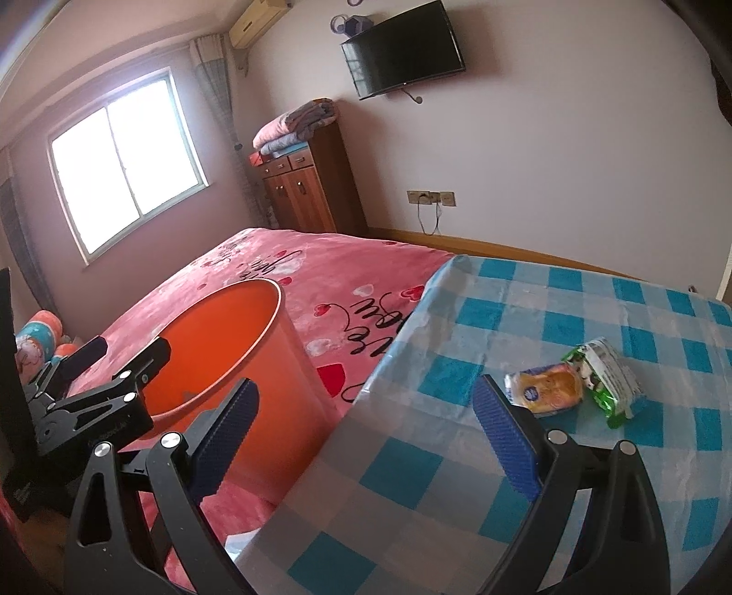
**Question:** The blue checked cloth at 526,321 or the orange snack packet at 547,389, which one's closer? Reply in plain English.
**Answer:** The orange snack packet is closer to the camera.

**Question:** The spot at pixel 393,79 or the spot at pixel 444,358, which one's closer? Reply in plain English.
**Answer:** The spot at pixel 444,358 is closer to the camera.

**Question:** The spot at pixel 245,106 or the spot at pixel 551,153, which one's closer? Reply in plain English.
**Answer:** The spot at pixel 551,153 is closer to the camera.

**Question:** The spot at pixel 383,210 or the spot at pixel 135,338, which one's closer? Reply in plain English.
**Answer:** The spot at pixel 135,338 is closer to the camera.

